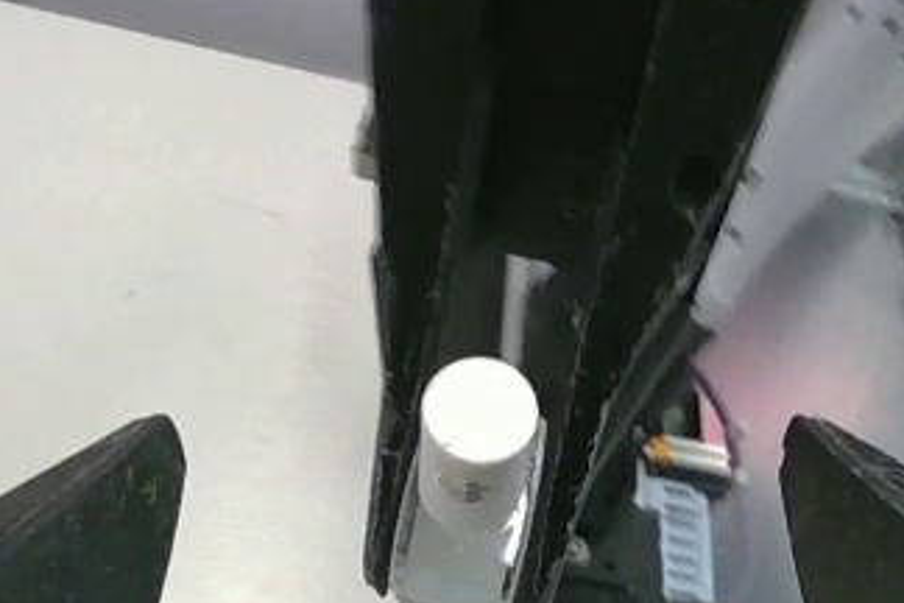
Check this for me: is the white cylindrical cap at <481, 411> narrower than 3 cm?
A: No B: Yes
B
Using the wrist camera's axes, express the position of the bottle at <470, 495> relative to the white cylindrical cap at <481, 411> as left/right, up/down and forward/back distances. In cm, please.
left 0.2 cm; down 1.3 cm; forward 0.8 cm
